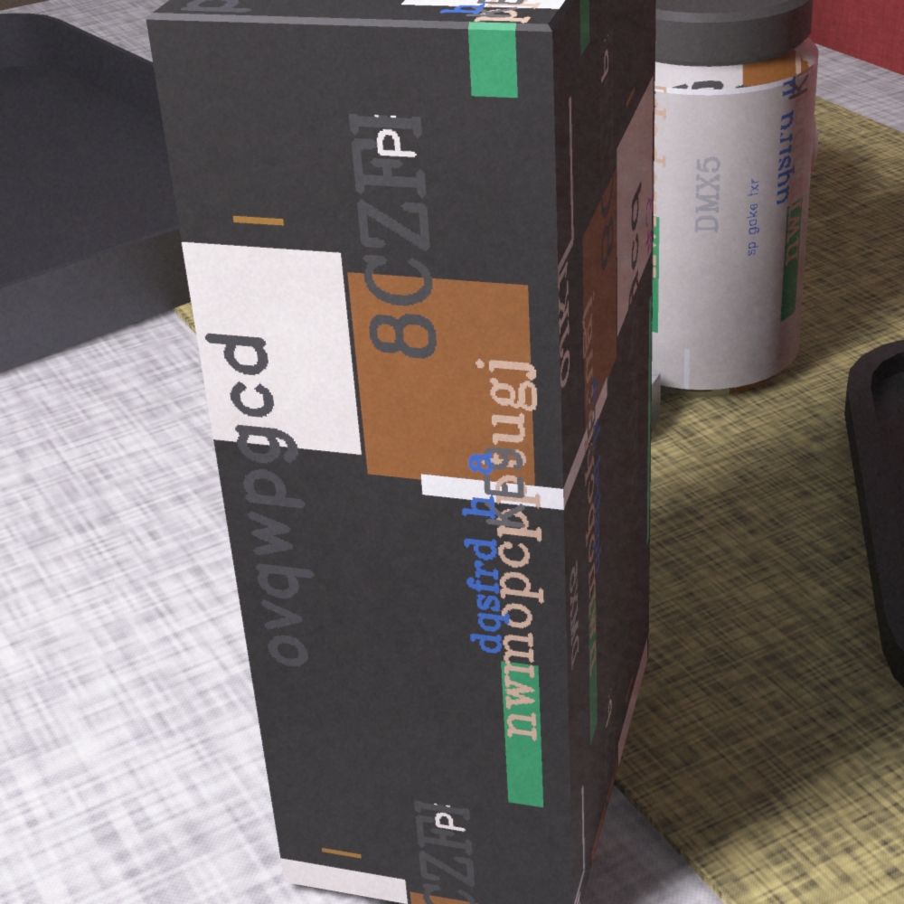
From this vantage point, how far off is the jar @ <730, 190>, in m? 0.459
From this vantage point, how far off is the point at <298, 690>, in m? 0.308
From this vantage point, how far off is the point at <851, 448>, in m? 0.469
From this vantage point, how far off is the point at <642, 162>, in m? 0.313
